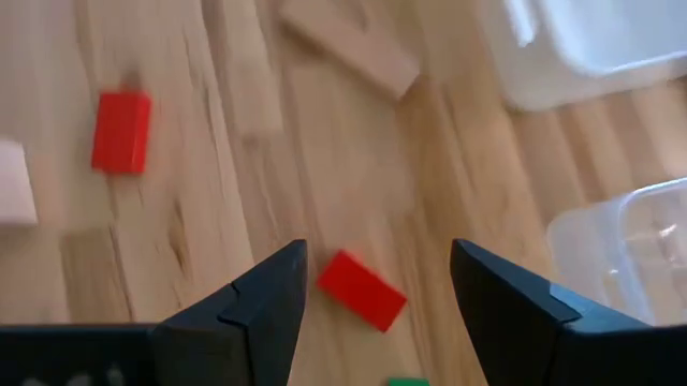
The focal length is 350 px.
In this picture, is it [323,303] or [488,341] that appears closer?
[488,341]

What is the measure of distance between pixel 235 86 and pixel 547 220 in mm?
271

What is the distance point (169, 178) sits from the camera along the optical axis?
0.851 feet

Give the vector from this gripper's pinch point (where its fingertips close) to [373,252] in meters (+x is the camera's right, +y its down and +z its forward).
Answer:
(0.007, 0.025, 0.154)

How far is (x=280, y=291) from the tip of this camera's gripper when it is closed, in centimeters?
4.2

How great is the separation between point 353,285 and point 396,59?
0.605 ft

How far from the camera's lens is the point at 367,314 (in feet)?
0.802

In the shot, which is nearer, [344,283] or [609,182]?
[344,283]

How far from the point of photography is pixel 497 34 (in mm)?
298

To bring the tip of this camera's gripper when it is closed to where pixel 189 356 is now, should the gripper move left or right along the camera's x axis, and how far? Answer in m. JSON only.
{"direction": "left", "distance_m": 0.031}

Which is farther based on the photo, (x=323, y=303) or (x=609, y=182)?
(x=609, y=182)

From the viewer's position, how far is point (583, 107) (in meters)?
0.293

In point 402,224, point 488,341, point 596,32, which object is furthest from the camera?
point 596,32

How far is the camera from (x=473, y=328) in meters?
0.090

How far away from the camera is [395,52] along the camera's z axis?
0.288m

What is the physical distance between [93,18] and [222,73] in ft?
0.367

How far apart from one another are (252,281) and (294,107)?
8.60 inches

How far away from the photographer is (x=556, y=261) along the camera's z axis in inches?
10.78

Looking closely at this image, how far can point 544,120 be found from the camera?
0.289 meters

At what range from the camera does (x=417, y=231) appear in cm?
26.8

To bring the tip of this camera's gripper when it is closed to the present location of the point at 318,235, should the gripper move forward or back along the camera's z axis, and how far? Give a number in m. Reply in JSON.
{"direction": "forward", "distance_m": 0.153}

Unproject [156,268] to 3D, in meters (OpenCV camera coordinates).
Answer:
(-0.140, 0.054, 0.250)

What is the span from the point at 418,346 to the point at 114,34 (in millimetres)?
338

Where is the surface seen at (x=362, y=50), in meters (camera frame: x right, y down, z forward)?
(0.010, -0.118, 0.286)

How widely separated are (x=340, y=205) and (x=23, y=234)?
22.9cm

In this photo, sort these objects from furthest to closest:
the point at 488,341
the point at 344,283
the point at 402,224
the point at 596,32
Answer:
the point at 596,32
the point at 402,224
the point at 344,283
the point at 488,341

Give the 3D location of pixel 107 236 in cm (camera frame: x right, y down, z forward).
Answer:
(-17.6, 3.1, 25.0)
